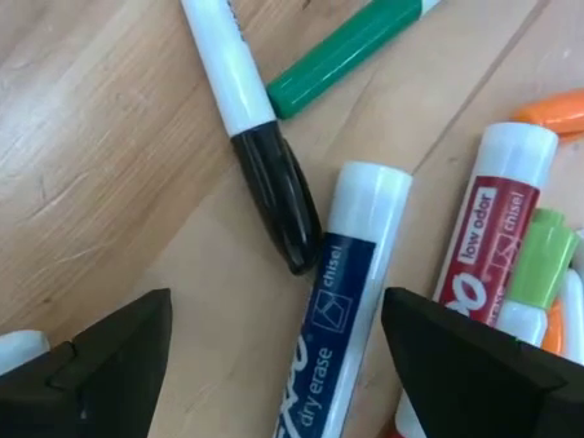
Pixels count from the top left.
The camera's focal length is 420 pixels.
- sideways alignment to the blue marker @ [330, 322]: 11 millimeters right
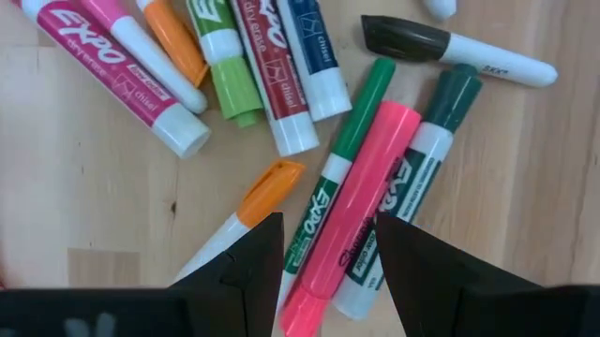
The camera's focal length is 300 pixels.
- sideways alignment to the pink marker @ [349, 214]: 11 millimeters right
